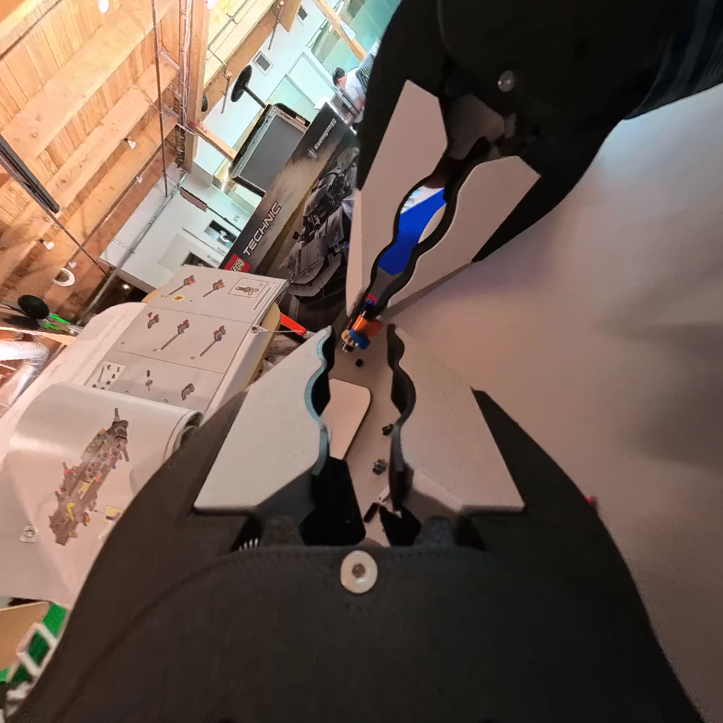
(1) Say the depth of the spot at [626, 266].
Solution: ~251 mm
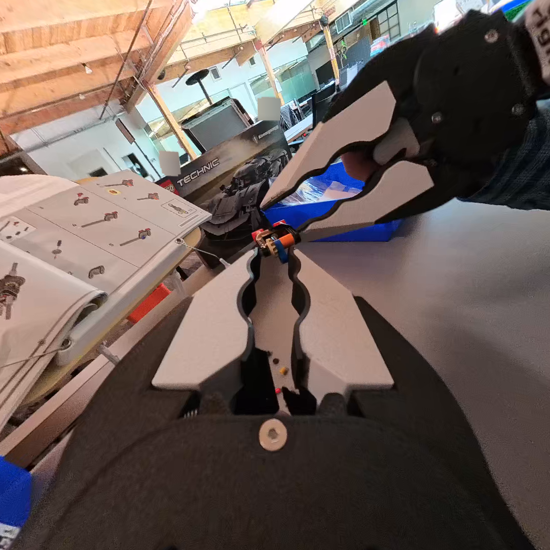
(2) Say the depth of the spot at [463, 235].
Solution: ~362 mm
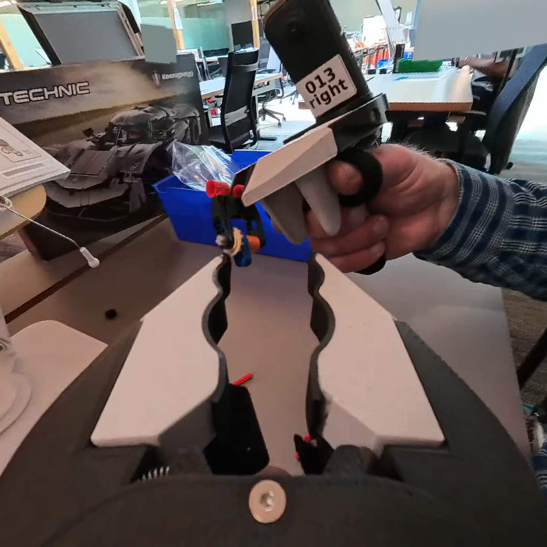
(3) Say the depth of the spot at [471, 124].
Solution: ~1578 mm
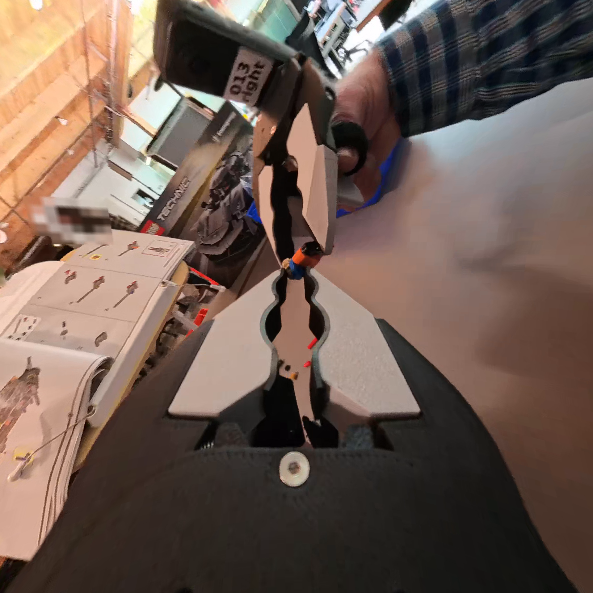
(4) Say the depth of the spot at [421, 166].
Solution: ~368 mm
